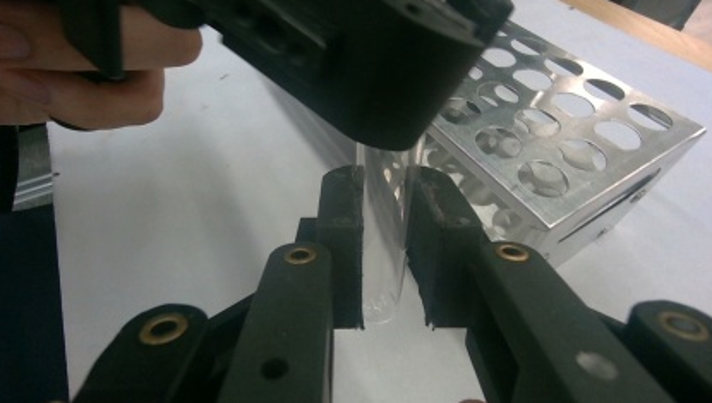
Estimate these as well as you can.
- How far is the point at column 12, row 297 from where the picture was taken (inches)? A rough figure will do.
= 8
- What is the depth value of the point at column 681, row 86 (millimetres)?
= 306
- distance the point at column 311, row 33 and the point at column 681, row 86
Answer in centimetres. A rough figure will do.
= 38
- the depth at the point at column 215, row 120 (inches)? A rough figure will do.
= 11
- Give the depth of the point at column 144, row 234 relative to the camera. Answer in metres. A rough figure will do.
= 0.21
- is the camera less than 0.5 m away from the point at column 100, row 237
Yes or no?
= yes
